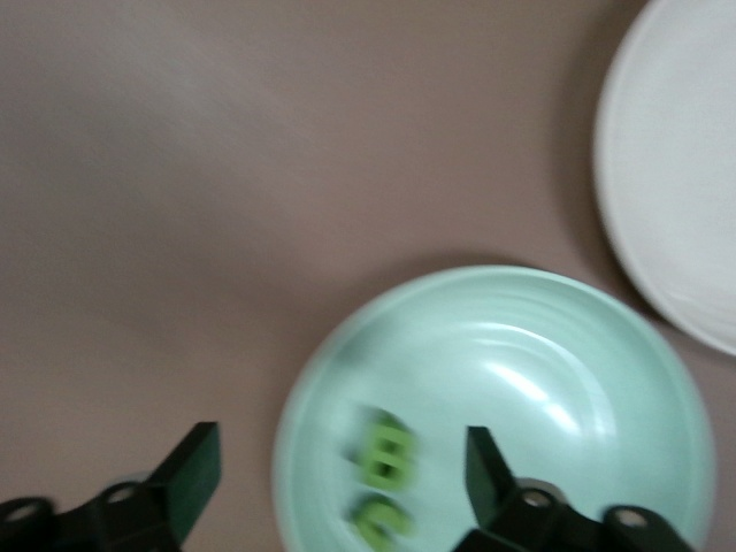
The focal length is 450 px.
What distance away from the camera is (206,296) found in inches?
8.77

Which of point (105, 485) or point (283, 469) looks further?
point (105, 485)

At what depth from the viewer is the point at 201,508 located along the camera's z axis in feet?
0.45

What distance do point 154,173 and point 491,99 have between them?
170 millimetres

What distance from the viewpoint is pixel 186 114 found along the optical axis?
217mm

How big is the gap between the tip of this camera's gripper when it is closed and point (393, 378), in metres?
0.06

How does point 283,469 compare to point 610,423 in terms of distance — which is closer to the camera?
point 283,469

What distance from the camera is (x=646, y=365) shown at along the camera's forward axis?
0.21 m

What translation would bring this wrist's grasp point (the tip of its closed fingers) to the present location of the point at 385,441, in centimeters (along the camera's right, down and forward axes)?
(1.7, 1.6, 5.3)

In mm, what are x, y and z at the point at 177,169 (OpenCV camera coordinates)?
(-96, -55, 218)

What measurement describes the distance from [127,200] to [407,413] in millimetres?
175

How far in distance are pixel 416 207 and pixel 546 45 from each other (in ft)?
0.34

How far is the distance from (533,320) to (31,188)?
0.26 metres

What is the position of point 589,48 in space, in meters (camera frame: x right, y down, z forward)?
(0.108, -0.115, 0.219)

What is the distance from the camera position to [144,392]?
8.87 inches

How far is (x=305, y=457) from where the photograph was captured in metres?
0.21

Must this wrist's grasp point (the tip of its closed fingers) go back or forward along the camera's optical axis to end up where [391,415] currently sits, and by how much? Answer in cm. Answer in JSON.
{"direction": "forward", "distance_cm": 6.0}

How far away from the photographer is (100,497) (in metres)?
0.10

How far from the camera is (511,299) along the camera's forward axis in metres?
0.21

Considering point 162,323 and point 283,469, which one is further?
point 162,323

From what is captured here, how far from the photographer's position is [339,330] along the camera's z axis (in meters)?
0.23

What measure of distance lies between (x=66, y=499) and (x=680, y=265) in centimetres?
33.4

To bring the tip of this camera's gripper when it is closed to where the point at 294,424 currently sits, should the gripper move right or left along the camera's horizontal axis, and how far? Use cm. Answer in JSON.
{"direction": "left", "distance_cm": 2.5}

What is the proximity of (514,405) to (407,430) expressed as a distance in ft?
0.18

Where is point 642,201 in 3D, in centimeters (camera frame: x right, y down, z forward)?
(13.3, -3.9, 21.8)
